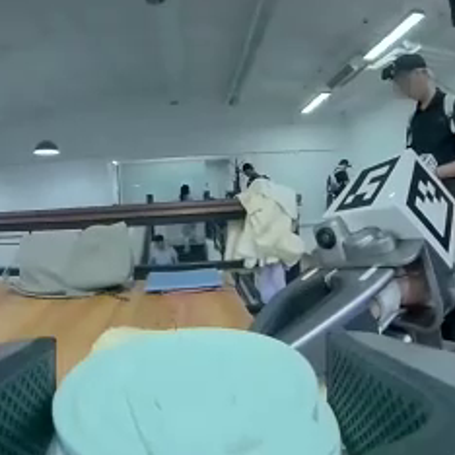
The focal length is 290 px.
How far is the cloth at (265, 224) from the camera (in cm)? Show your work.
True size ≈ 28.5 cm
Opposite edges: (265, 179), (265, 263)
Size in the image = 263 - 179 = 84 px
Depth = focal length × true size / size in the image = 290 × 28.5 / 84 = 98.4 cm
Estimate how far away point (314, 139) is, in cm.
613.9
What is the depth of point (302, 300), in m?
0.203
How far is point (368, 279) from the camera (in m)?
0.163
